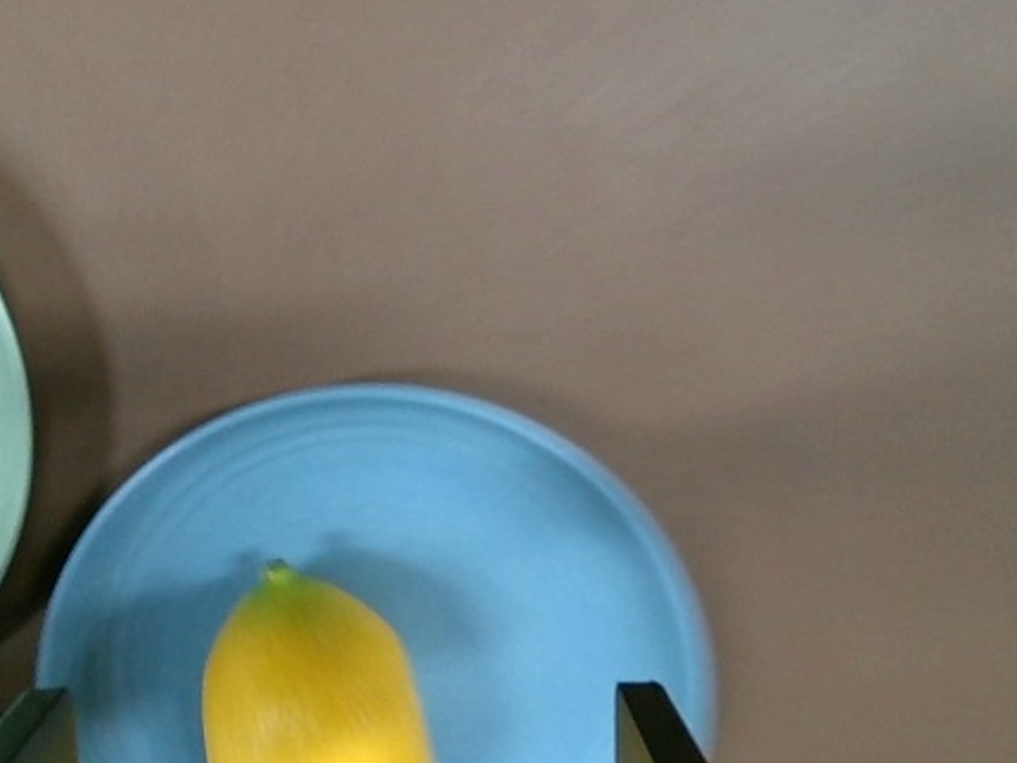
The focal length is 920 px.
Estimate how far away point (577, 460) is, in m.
0.276
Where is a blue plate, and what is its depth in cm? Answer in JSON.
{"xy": [572, 548], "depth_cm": 28.4}
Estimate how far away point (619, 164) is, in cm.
27.8
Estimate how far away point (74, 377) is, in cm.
29.0
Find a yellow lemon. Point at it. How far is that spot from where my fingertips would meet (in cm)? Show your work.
Where the fingertips would meet: pixel (348, 697), depth ≈ 16.4 cm
Yellow lemon: pixel (314, 731), depth ≈ 23.5 cm
Forward = object depth − fingertip depth = 23.5 − 16.4 = 7.1 cm
Right of the fingertips ≈ -1.4 cm
Down from the fingertips ≈ 3.5 cm
Total distance = √(forward² + right² + down²) = √(7.1² + (-1.4)² + 3.5²) = 8.0 cm
